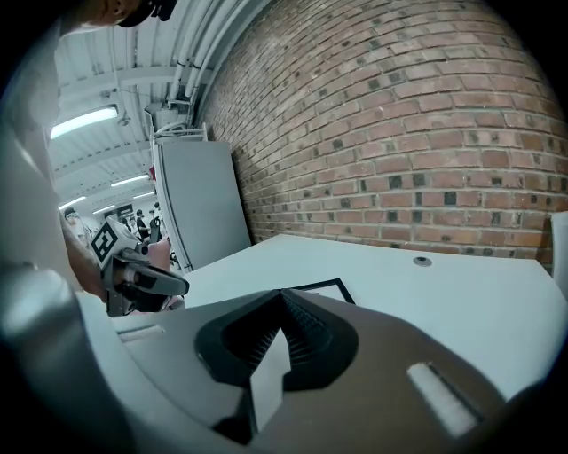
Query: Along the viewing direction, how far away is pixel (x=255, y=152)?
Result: 32.8 inches
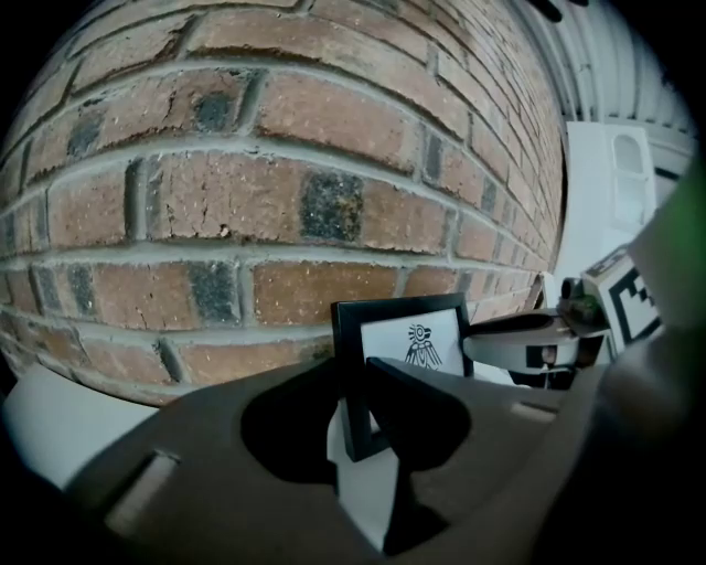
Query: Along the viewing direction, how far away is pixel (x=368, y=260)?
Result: 4.7 inches
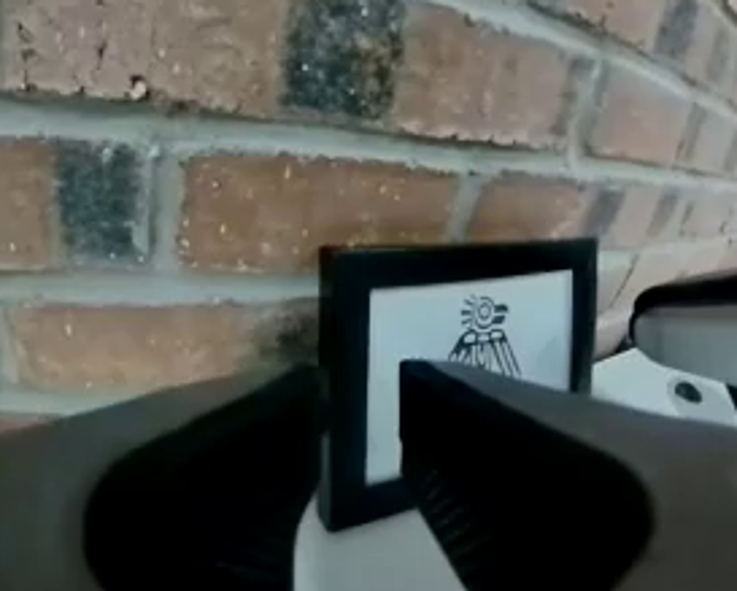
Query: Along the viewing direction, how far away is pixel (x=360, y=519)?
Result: 6.8 inches
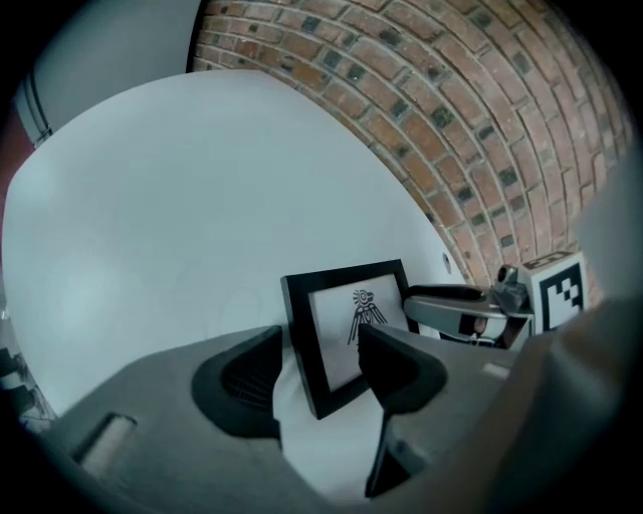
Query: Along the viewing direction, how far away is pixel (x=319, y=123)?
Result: 9.5 inches
